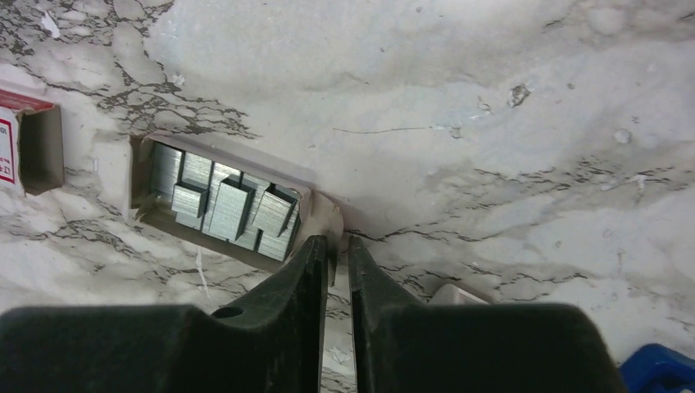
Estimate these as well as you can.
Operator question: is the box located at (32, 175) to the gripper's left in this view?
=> Yes
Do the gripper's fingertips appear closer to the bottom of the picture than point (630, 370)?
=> No.
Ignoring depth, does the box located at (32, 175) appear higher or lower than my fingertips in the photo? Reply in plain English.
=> In the photo, the box located at (32, 175) appears higher than the fingertips.
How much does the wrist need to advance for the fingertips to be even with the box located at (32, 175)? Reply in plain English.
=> 2.4cm along the approach axis.
